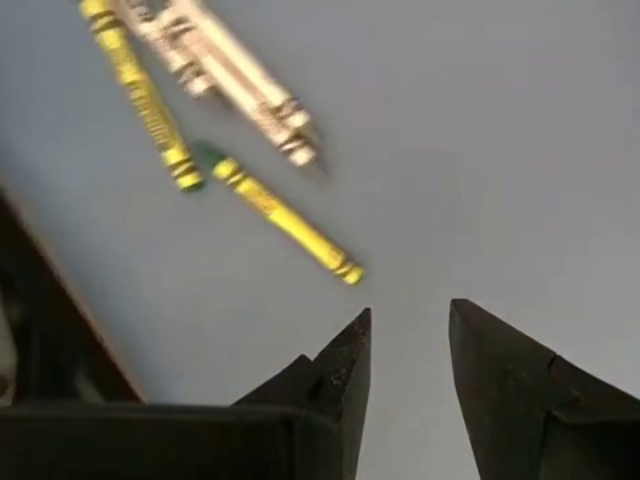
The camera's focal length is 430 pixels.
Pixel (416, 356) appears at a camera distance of 21.4 cm.
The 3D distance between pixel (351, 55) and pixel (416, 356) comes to 14.4 cm.
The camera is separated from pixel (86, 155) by 19.6 cm.
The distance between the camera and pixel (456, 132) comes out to 18.2 cm.
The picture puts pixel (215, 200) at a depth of 19.8 cm.
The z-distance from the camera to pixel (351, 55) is 17.7 cm.
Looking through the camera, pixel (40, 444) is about 3.8 cm away.
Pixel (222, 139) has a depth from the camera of 19.0 cm.
